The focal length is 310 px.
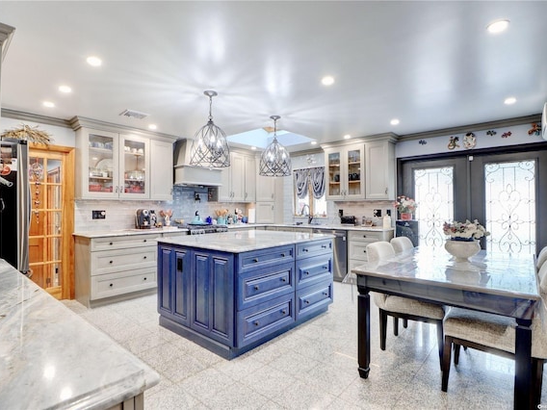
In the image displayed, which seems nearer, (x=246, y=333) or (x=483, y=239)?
(x=246, y=333)

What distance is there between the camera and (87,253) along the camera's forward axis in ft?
12.5

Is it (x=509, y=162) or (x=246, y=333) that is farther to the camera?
(x=509, y=162)

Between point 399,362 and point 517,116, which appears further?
point 517,116

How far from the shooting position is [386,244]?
9.83 feet

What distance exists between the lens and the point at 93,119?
4066 millimetres

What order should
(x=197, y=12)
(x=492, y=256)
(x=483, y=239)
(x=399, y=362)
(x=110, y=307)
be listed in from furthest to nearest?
(x=483, y=239) → (x=110, y=307) → (x=492, y=256) → (x=399, y=362) → (x=197, y=12)

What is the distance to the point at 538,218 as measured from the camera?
4.15 metres

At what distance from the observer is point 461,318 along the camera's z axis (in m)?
2.10

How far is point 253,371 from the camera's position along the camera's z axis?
2.35m

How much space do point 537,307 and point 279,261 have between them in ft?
6.07

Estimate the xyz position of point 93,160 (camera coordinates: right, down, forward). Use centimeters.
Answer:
(-247, -61, 418)

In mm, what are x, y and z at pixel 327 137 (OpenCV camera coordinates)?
(903, -1134, 5223)

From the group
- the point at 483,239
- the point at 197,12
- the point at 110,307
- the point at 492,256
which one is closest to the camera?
the point at 197,12

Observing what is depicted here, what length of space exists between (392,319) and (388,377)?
1.29 m

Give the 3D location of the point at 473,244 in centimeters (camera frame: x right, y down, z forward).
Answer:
(160, 32, 254)

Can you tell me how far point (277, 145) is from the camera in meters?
3.73

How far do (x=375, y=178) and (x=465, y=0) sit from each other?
347cm

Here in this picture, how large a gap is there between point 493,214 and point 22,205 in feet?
18.0

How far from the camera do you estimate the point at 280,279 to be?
2984 millimetres

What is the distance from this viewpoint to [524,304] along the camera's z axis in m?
1.74

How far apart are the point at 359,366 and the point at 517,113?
3801 mm

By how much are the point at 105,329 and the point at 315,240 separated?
2.39 metres
